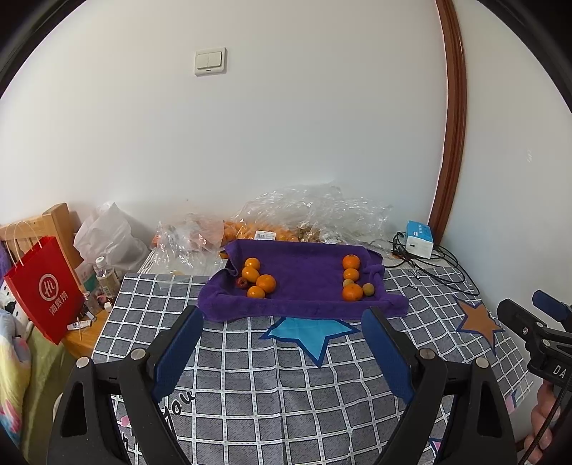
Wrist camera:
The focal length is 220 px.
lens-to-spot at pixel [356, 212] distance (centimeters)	59.6
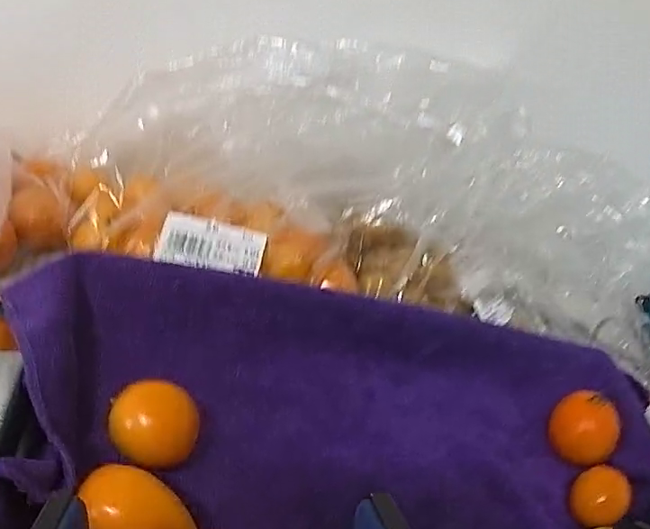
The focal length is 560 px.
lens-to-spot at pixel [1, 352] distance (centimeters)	21.9
